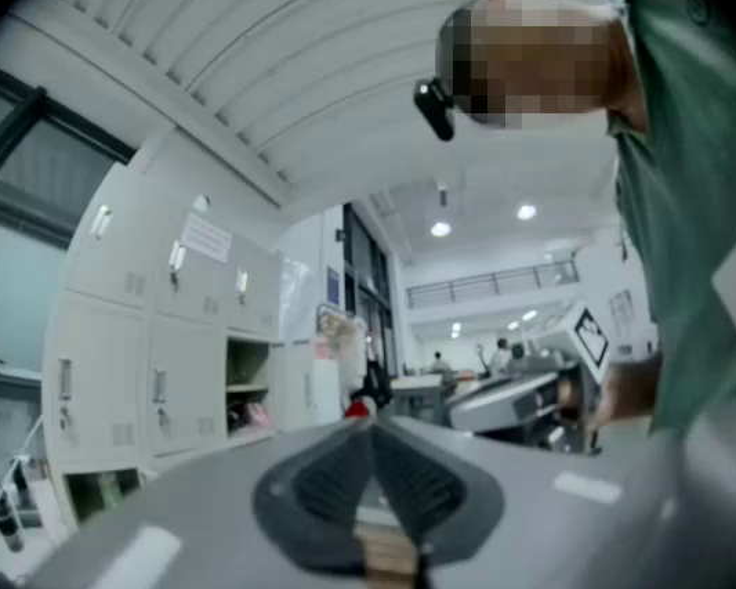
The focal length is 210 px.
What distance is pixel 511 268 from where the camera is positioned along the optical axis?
18.700ft

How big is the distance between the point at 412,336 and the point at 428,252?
2893 mm

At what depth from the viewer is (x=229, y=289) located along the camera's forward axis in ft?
2.58

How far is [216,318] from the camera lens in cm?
69.9

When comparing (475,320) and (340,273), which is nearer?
(340,273)

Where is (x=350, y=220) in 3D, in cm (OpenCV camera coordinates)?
(-38.1, -158.2, 434.9)

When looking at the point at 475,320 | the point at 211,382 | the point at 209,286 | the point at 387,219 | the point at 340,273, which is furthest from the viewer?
the point at 475,320

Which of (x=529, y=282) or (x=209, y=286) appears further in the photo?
(x=529, y=282)

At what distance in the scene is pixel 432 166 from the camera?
1376mm

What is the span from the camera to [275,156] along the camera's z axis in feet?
4.98

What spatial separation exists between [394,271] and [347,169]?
183.48 inches

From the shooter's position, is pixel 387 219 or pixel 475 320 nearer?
pixel 387 219

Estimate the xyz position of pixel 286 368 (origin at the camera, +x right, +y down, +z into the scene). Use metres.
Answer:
(-0.372, 0.331, 0.870)

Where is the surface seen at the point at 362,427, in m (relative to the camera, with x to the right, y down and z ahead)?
(-0.003, 0.068, 0.093)

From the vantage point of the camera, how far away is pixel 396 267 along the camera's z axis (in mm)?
6320

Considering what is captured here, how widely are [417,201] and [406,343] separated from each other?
3772 mm

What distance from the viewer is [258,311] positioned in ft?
2.98

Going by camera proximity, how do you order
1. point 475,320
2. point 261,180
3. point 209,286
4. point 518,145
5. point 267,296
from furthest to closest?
1. point 475,320
2. point 261,180
3. point 518,145
4. point 267,296
5. point 209,286

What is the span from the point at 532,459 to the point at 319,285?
2.31m

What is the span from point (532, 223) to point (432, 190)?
3544 millimetres

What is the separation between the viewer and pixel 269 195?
1.68 m

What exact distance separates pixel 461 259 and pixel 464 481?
708.8 cm

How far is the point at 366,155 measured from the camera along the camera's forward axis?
5.150 ft
